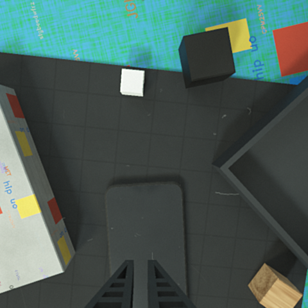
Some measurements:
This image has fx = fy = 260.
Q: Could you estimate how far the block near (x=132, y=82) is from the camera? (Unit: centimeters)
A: Estimated at 22.5 cm.
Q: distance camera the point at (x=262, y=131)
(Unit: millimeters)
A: I'd estimate 221 mm.
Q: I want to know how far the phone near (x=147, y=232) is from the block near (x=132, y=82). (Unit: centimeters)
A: Roughly 13.9 cm.
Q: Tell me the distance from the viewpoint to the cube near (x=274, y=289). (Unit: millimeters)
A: Roughly 234 mm from the viewpoint.
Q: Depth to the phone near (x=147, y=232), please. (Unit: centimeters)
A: Approximately 24.7 cm.
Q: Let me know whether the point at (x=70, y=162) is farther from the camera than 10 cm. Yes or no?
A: yes
